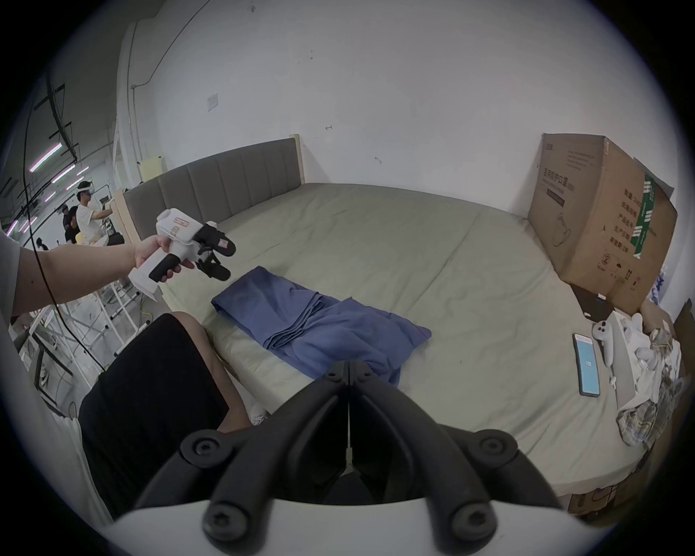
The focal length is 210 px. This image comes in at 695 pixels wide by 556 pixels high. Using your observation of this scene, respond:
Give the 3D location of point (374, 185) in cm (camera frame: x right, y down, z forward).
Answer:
(17.5, -59.3, 121.8)

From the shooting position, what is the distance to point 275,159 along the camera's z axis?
1117mm

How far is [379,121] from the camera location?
0.955 metres

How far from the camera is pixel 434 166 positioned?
0.976 meters

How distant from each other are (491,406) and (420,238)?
522 millimetres

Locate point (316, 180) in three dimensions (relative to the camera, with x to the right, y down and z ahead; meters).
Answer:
(-0.229, -0.722, 1.392)

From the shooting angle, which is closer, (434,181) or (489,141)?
(489,141)

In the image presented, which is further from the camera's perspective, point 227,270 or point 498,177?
point 498,177

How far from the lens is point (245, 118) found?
128.0 cm

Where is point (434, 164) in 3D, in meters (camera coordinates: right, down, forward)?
(0.487, -0.631, 0.967)

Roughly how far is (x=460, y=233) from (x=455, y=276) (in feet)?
0.889

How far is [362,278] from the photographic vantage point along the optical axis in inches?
19.31

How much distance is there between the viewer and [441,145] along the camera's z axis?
0.887 metres

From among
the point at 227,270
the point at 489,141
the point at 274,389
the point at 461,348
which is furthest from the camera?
the point at 489,141

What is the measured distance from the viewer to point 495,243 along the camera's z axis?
1.958ft

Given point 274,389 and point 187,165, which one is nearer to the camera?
point 274,389

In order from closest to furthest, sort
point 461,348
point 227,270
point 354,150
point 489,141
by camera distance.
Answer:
point 461,348, point 227,270, point 489,141, point 354,150

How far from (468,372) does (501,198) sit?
1062 mm

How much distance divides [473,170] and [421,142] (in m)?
0.320

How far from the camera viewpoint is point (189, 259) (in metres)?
0.372

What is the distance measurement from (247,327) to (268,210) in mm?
770

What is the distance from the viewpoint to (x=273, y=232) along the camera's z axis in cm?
73.7

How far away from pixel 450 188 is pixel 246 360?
1.215 m
